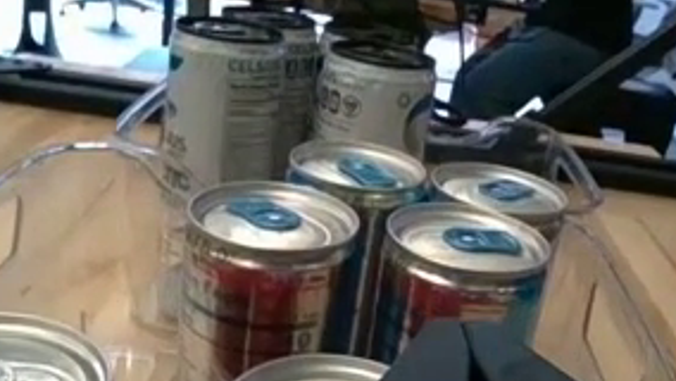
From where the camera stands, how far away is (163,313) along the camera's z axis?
1.197 feet

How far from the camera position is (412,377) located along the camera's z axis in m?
0.083

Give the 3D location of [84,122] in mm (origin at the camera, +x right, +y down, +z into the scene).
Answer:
(-181, -48, 569)

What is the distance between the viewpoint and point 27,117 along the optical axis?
0.563 metres

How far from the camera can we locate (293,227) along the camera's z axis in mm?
249

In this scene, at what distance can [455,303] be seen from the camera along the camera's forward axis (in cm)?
23.0

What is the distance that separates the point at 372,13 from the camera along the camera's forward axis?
0.436 metres

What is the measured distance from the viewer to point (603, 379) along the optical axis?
36.3 centimetres

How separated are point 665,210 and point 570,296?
7.78 inches

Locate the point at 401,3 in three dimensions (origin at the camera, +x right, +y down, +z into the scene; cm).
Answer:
(3.7, -10.5, 44.0)

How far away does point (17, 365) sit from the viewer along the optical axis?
0.647 feet

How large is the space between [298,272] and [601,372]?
8.05 inches

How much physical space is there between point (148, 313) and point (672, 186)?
0.478m

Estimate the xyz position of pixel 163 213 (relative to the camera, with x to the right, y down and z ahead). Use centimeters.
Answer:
(-9.8, 1.3, 44.5)

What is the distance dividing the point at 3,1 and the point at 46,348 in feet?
12.724

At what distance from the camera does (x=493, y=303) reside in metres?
0.230

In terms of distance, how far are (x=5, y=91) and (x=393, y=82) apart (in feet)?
1.185
